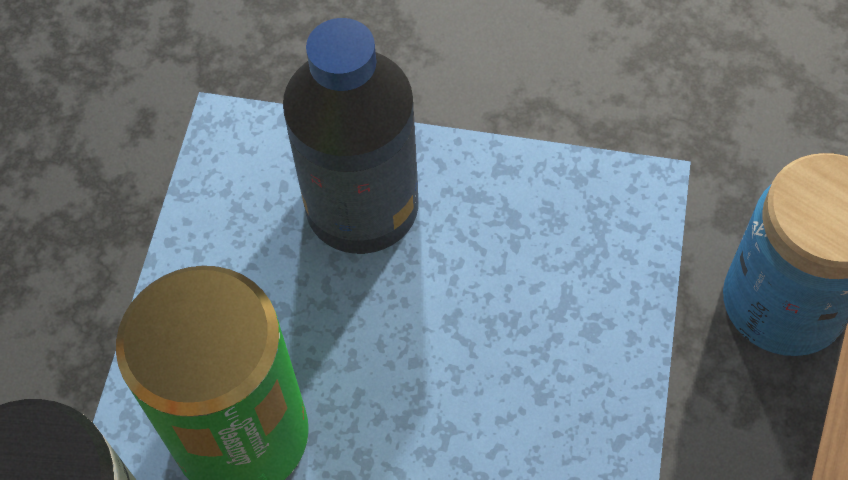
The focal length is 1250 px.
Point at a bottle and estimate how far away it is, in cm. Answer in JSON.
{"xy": [353, 140], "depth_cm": 56.5}
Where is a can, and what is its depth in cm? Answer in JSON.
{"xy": [214, 375], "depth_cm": 49.3}
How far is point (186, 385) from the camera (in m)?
0.491
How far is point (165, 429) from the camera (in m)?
0.515
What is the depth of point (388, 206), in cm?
62.0
